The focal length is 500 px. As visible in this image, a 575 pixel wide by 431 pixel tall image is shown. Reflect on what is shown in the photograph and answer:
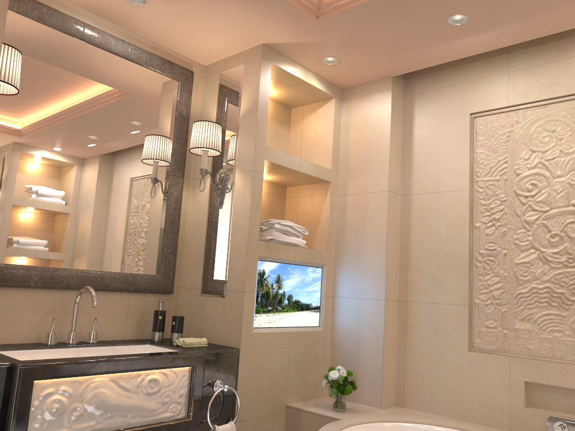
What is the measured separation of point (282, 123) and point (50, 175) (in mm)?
1590

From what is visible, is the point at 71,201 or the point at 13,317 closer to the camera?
the point at 13,317

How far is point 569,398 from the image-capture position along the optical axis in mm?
2349

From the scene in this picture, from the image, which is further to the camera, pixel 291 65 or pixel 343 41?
pixel 291 65

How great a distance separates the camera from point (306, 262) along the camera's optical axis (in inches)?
116

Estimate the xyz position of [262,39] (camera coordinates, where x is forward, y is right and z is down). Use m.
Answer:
(2.71, -0.14, -0.96)

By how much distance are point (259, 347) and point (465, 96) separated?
1836 mm

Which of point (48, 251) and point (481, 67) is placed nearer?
point (48, 251)

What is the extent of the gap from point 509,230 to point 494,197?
20 cm

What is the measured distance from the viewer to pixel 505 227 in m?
2.65

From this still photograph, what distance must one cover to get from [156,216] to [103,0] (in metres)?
1.11

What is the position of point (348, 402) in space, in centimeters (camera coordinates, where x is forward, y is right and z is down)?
(289, 35, 109)

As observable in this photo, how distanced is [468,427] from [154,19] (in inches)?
103

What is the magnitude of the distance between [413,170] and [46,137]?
6.63ft

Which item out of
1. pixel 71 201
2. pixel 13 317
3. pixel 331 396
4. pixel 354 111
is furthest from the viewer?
pixel 354 111

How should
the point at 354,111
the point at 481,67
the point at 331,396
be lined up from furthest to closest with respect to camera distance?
1. the point at 354,111
2. the point at 481,67
3. the point at 331,396

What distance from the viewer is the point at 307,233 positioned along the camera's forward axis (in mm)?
2996

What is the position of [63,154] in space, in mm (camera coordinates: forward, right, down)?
(2370, -1065, -293)

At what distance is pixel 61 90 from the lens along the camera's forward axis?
2377 millimetres

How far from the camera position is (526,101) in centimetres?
265

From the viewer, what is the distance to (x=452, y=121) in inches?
115

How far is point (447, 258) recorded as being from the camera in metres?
2.81

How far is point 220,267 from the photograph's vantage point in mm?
2695
